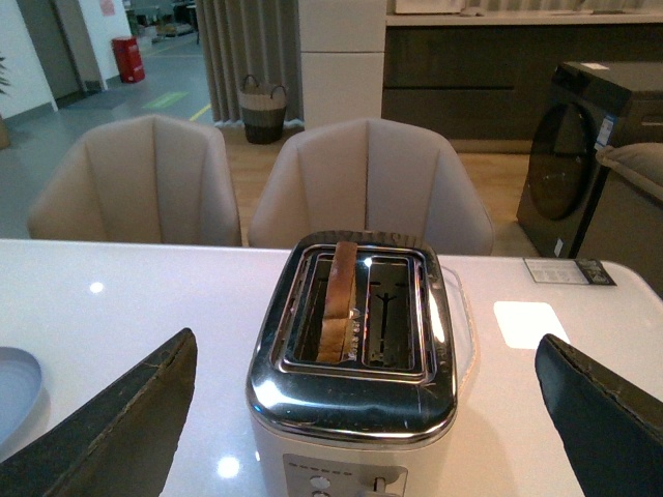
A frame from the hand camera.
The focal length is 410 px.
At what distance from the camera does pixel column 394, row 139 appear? The depth is 88 centimetres.
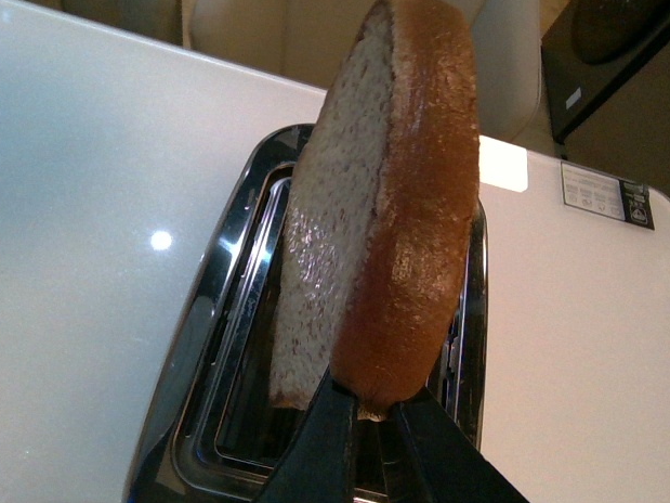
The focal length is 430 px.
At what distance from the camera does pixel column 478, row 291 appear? The depth is 24 centimetres.
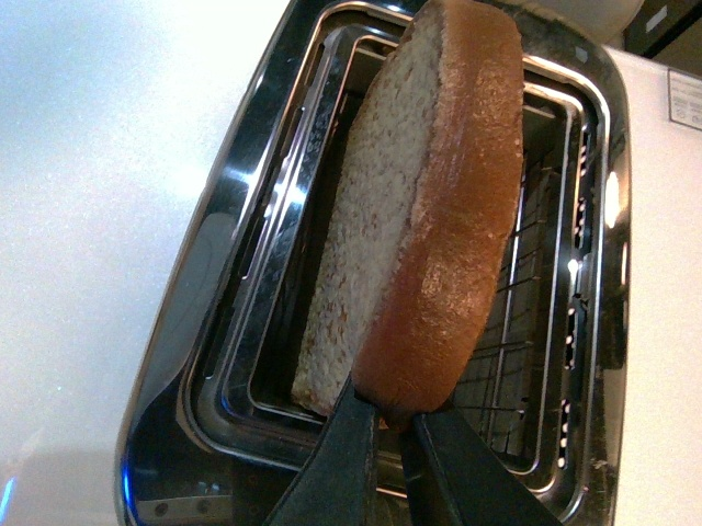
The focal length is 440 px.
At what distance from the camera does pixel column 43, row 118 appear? The depth is 33 centimetres.
